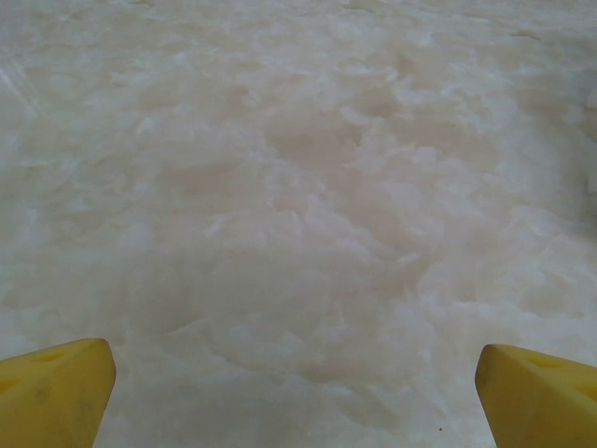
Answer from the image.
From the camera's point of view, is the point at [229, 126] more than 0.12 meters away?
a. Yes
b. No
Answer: a. Yes
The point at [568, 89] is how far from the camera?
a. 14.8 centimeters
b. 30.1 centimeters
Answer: b. 30.1 centimeters
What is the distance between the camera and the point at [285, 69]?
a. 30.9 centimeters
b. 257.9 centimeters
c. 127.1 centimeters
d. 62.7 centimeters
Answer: a. 30.9 centimeters
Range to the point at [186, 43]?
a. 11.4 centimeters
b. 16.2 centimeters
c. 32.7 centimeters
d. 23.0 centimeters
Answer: c. 32.7 centimeters
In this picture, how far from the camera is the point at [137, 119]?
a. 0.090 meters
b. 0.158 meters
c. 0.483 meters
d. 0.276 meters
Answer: d. 0.276 meters
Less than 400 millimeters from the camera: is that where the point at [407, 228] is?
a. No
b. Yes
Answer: b. Yes
